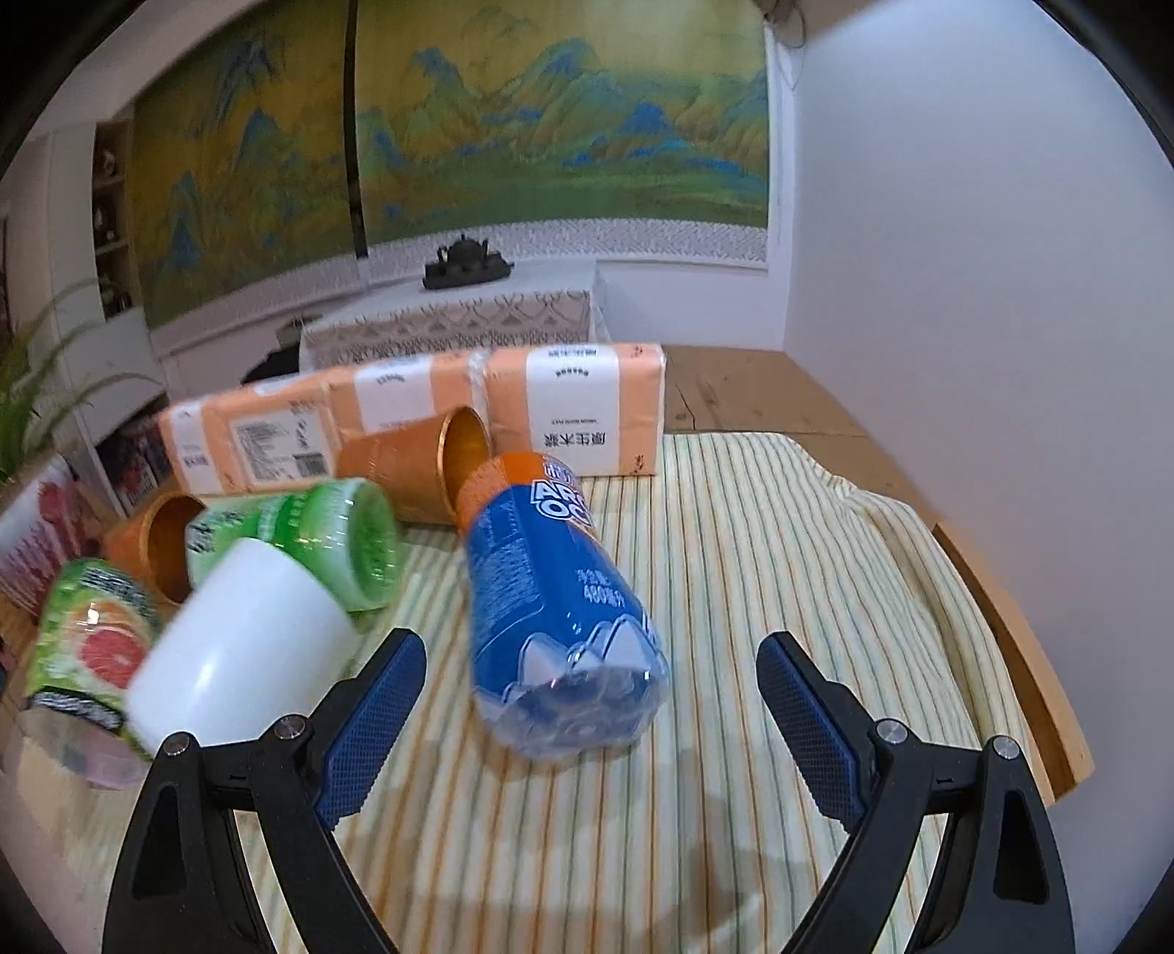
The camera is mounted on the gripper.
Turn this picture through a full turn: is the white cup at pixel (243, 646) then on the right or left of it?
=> Left
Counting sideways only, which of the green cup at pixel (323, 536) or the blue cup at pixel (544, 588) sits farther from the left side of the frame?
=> The blue cup
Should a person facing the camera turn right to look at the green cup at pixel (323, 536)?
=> Yes
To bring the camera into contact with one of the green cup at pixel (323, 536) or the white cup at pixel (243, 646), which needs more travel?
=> The green cup
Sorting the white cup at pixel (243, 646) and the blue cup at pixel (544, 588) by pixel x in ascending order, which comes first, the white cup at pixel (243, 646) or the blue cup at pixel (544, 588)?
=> The white cup
